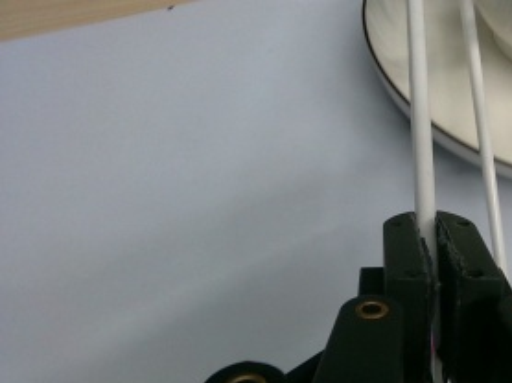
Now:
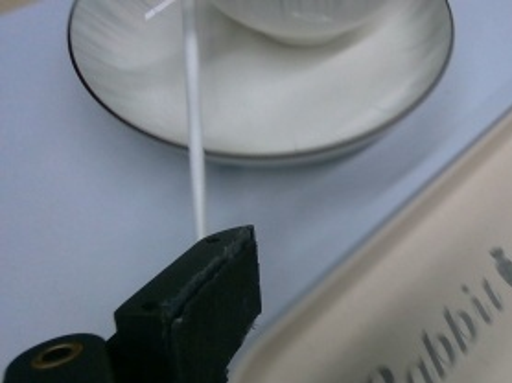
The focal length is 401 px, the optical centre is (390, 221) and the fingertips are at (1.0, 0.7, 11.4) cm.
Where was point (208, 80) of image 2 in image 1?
[464, 84]
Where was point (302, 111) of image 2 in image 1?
out of view
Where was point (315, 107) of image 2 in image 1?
out of view
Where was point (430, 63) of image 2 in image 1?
out of view
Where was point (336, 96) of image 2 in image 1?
out of view
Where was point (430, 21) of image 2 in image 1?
out of view
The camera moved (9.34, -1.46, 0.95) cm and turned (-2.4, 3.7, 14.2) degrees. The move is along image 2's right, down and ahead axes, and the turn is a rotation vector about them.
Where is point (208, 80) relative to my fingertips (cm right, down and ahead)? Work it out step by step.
In image 1: (464, 84)
Lens distortion: small
Without the rotation = (464, 84) rotated by (2.4, -3.7, -14.2) degrees = (401, 55)
Parallax in x = 401 − 208 = 193 px
Pixels from centre = 401 − 390 = 11 px
Depth = (focal length × move right − pixels from centre × move ahead) / parallax = (401 × 9.34 − 11 × 0.95) / 193 = (3745.34 − 10.45) / 193 = 3734.89 / 193 = 19.4 cm
Right of the camera = (x − centre x) × depth / focal length = (208 − 390) × 19.4 / 401 = -8.8 cm
Down from the camera = (y − centre y) × depth / focal length = (80 − 221) × 19.4 / 401 = -6.8 cm
Offset = (right, down, depth) − fingertips = (-8.8, -6.8, 19.4) − (1.0, 0.7, 11.4) = (-9.8, -7.5, 8.0) cm
If I closed now, would that point be between the fingertips? no
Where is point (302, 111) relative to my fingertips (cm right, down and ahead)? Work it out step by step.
In image 1: out of view, so can't triangulate
Depth by eye ≈ 20.1 cm
Right of the camera = (x − centre x) × depth / focal length = (302 − 390) × 20.1 / 401 = -4.4 cm
Down from the camera = (y − centre y) × depth / focal length = (111 − 221) × 20.1 / 401 = -5.5 cm
Offset = (right, down, depth) − fingertips = (-4.4, -5.5, 20.1) − (1.0, 0.7, 11.4) = (-5.4, -6.2, 8.7) cm
If I closed now, would that point be between the fingertips? no
